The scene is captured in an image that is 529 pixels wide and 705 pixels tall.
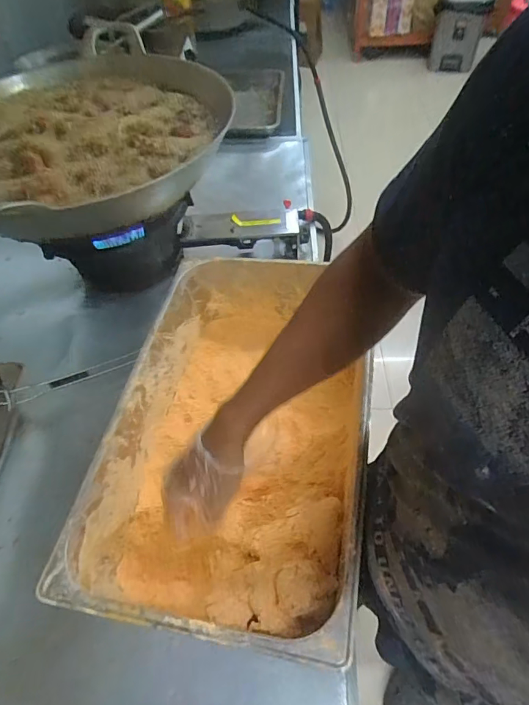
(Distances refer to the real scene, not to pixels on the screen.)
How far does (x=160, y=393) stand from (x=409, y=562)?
0.453 meters

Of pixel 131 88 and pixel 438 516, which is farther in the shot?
pixel 131 88

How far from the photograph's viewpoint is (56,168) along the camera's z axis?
0.697m

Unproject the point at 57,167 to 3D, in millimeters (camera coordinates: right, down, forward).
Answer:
(-327, -293, 700)

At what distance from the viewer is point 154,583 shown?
1.862 ft

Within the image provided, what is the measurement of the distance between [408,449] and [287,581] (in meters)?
0.258

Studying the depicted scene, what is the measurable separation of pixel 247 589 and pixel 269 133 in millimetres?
1136

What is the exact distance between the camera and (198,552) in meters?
0.573

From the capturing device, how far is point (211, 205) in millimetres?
1061

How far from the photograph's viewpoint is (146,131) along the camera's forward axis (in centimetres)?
75.4

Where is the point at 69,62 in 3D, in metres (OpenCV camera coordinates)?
(-0.393, -0.584, 0.893)

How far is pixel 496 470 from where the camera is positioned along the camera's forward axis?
22.6 cm

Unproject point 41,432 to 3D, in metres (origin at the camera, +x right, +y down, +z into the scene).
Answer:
(-0.358, 0.128, 0.712)

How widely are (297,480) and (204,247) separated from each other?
55.7cm

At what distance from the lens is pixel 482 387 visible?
8.78 inches

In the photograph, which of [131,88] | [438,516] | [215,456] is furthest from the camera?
[131,88]

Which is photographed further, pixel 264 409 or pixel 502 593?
pixel 264 409

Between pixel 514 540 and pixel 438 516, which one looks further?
pixel 438 516

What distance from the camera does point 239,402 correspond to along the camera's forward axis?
483 mm

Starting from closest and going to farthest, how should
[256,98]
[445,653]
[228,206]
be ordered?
1. [445,653]
2. [228,206]
3. [256,98]

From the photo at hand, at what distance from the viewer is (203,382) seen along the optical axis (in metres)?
0.754

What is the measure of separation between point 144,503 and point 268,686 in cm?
27.4

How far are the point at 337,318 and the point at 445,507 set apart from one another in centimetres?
25.3
